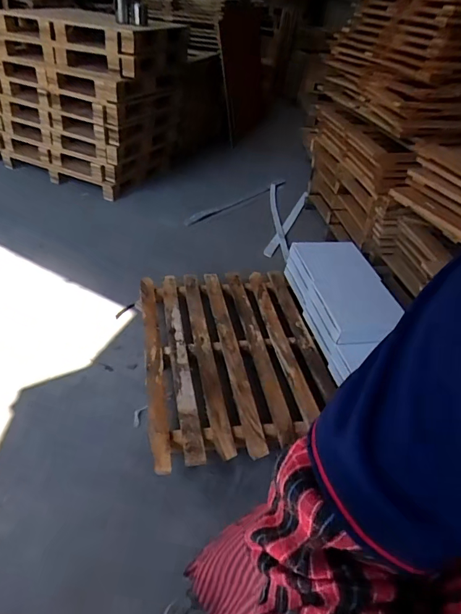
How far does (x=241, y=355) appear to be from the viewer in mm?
1592

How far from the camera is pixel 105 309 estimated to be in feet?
6.32

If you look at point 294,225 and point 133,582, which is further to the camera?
point 294,225

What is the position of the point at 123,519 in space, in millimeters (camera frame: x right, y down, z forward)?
(-317, 634, 1238)

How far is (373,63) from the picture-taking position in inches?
82.53

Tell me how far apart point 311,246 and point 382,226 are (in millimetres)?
310

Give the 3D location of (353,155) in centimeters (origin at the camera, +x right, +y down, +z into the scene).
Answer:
(65.0, -80.1, 220.4)

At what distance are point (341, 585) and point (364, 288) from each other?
158.1cm

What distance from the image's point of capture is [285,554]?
210mm

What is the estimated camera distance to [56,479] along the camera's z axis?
128.2 cm

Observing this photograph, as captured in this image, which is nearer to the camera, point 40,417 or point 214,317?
point 40,417

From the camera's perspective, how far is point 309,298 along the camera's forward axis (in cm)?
170.8

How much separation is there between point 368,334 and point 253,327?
1.521 feet

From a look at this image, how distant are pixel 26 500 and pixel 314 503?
1.30 meters

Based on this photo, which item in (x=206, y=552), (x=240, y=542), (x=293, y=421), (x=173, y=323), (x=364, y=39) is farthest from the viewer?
(x=364, y=39)

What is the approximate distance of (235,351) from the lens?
5.249 ft

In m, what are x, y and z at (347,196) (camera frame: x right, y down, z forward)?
(0.639, -0.605, 2.269)

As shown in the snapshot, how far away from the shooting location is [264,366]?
153.6 centimetres

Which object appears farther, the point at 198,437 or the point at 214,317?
the point at 214,317

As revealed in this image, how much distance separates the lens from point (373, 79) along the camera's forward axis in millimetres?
2065

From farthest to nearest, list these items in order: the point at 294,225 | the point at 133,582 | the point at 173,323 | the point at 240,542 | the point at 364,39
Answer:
the point at 294,225 → the point at 364,39 → the point at 173,323 → the point at 133,582 → the point at 240,542

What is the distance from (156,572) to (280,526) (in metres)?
1.13

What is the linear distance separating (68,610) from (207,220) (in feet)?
7.00
